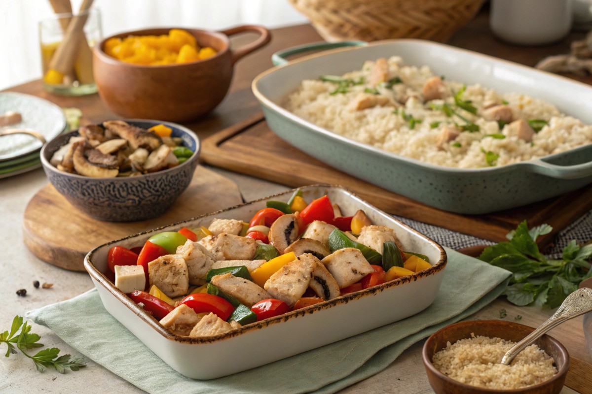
In this image, is the patterned ceramic bowl @ (127, 188) narrower than 5 cm? (yes/no)
Answer: No
the patterned ceramic bowl @ (127, 188) vs the wooden bowl @ (172, 80), which is further away
Use a full sentence.
Answer: Between the patterned ceramic bowl @ (127, 188) and the wooden bowl @ (172, 80), the more distant from the lens is the wooden bowl.
Looking at the diced chicken piece @ (302, 280), how wide is it? In centimeters, please. Use a full sentence.
Answer: The span of the diced chicken piece @ (302, 280) from edge to edge is 2.9 cm.
Distance of the rectangular baking dish @ (279, 326) from the lens? In centimeters, please. Use a full sentence.
Answer: The rectangular baking dish @ (279, 326) sits 73.9 cm from the camera.
What is the longest dimension of the diced chicken piece @ (302, 280)? In centimeters, please. Use a full sentence.
Answer: At full length, the diced chicken piece @ (302, 280) measures close to 4.9 cm.
Compute the real length of the wooden bowl @ (172, 80). In centimeters, please. Use a full sentence.
Answer: The longest visible dimension of the wooden bowl @ (172, 80) is 20.0 cm.
